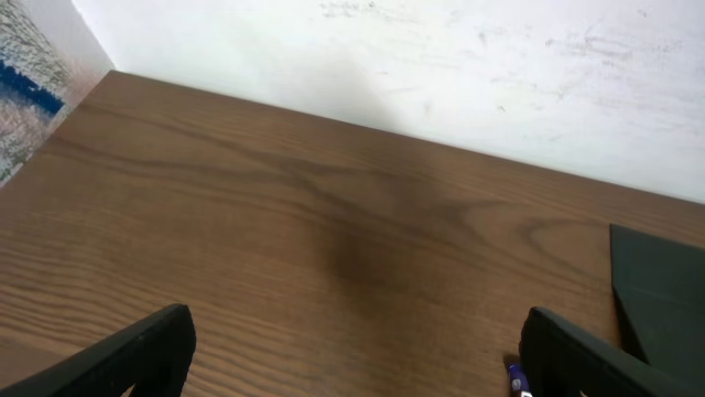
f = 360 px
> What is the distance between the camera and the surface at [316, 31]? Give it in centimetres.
Approx. 42.3 centimetres
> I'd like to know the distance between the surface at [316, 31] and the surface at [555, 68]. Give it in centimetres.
Approx. 27.3 centimetres
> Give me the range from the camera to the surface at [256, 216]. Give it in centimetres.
Approx. 41.5 centimetres
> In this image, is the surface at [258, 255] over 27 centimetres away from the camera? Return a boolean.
True
